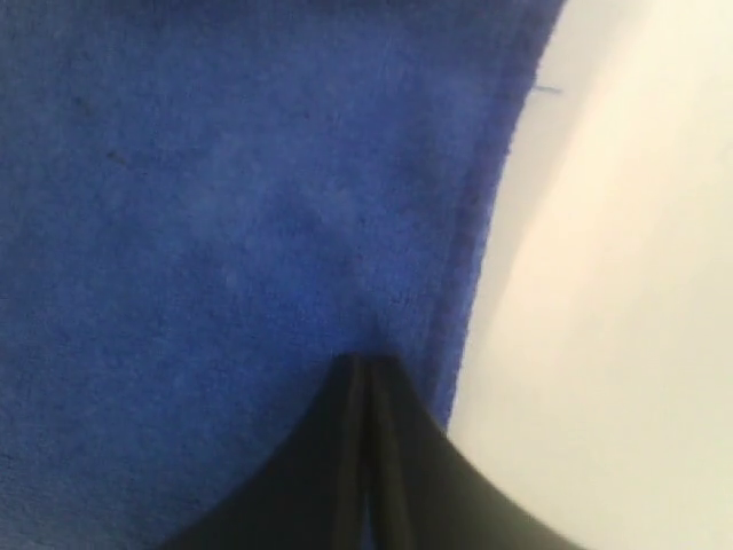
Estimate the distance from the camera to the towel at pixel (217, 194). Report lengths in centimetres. 11.6 centimetres
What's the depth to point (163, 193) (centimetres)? 11.6 centimetres
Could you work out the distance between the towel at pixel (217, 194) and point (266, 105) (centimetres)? 2.0 centimetres
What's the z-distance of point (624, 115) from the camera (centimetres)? 12.2 centimetres
